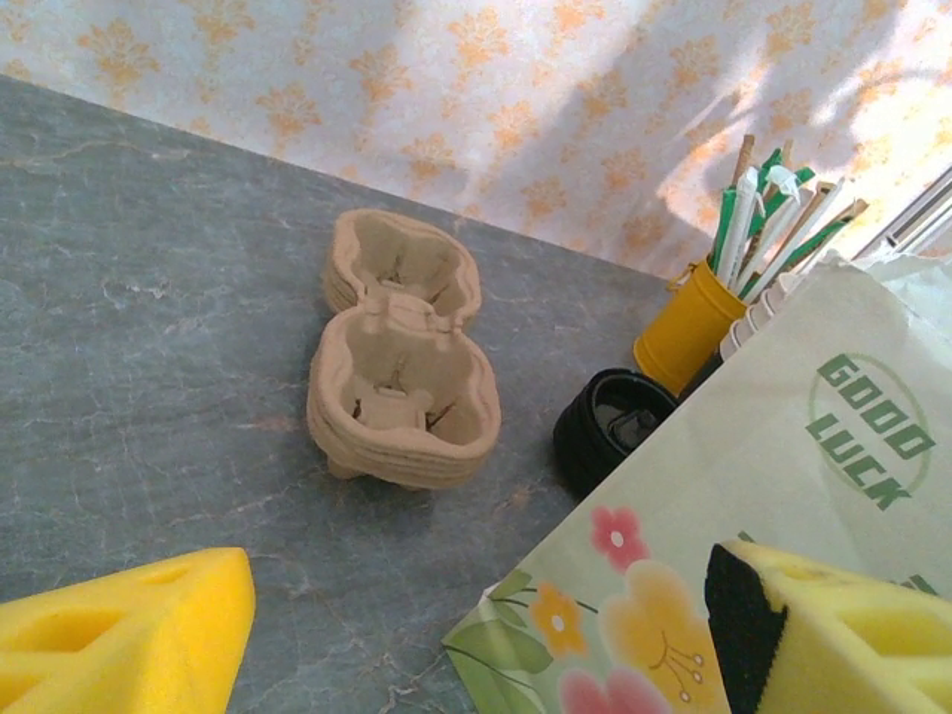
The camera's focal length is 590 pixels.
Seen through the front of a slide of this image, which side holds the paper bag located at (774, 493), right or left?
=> Right
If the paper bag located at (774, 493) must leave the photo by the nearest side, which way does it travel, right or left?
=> Right
